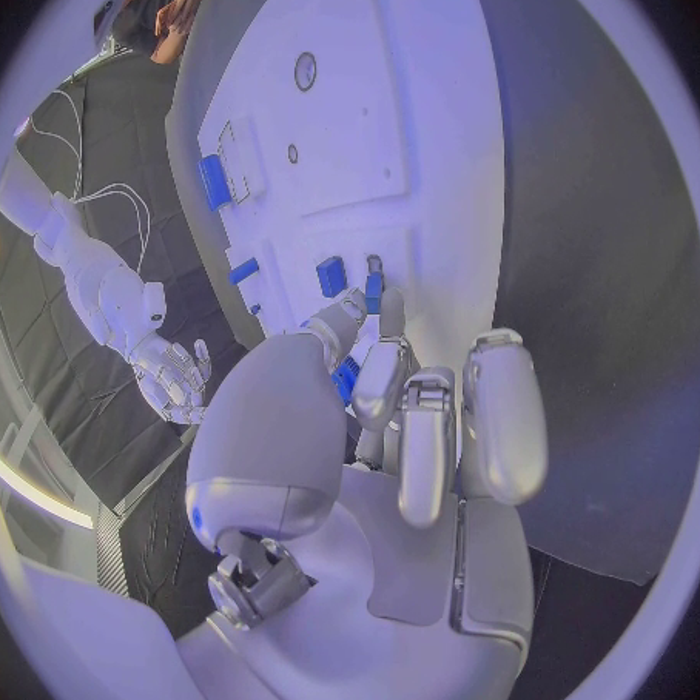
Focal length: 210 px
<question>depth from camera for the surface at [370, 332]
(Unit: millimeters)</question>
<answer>~186 mm</answer>
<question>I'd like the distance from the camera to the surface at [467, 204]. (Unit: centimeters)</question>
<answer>~8.6 cm</answer>
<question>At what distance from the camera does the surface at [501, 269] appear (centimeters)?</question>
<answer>~9.1 cm</answer>
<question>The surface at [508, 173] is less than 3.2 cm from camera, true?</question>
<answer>no</answer>
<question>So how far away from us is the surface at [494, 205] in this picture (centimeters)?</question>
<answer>~7.7 cm</answer>
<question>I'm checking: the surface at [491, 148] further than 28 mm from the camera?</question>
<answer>yes</answer>
